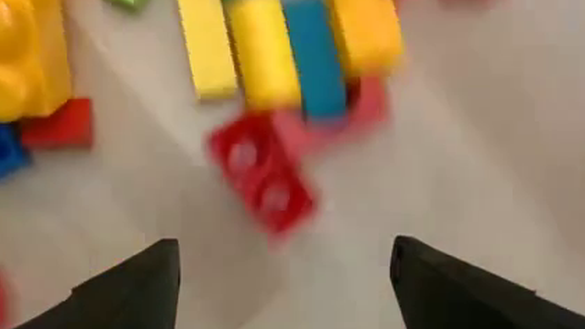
What's the depth to the red block at pixel (259, 179) (centimetres)? Round it. -> 23 centimetres
In this picture, how far from the camera is pixel (454, 142) (centimetres)? Round it. -> 28 centimetres
camera to pixel (319, 179) distance pls
In centimetres, please. Round it. -> 27 centimetres
Is pixel (529, 25) further back in the scene than pixel (298, 49)? Answer yes or no. -> yes
